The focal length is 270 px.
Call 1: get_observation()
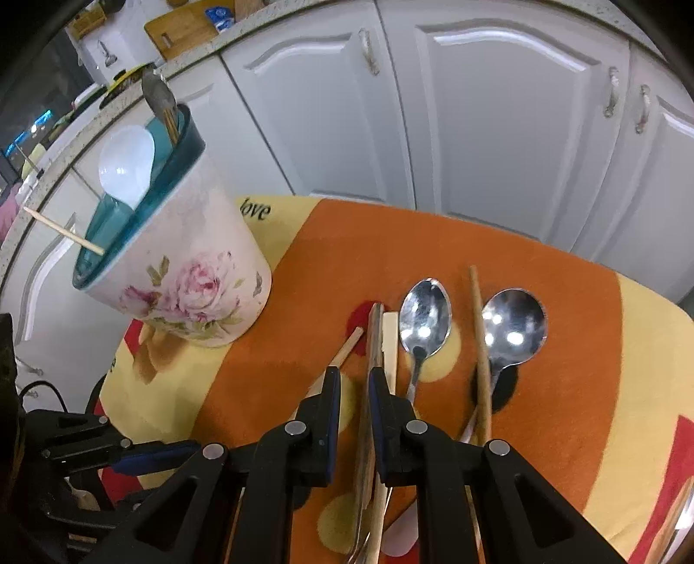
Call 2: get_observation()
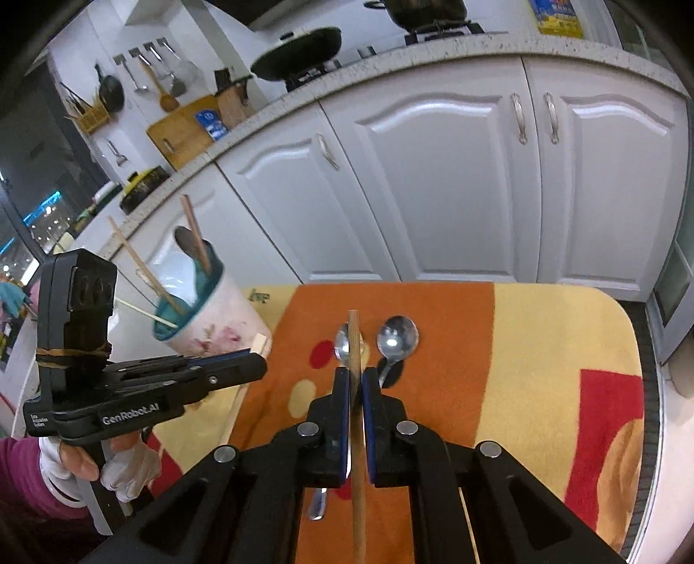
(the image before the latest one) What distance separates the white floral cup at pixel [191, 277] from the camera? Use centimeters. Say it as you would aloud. Twelve centimetres
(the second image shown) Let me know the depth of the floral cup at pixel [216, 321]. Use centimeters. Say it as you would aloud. Twenty-five centimetres
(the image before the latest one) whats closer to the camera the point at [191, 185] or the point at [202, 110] The point at [191, 185]
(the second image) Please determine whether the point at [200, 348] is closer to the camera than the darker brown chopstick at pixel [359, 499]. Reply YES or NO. NO
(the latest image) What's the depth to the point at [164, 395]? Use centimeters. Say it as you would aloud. Eleven centimetres
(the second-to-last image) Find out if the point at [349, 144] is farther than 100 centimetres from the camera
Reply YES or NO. NO
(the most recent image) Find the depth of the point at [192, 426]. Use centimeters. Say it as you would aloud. Twenty-nine centimetres
